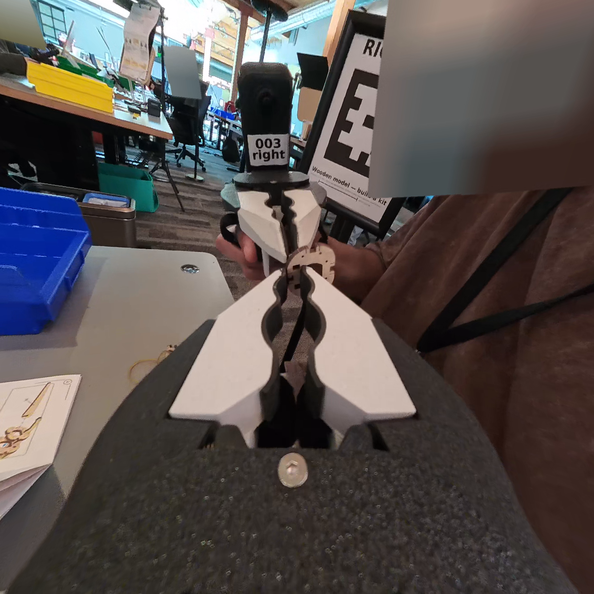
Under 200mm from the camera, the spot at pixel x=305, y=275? yes
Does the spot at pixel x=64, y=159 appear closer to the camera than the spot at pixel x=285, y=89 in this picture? no
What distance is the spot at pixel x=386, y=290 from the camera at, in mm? 353
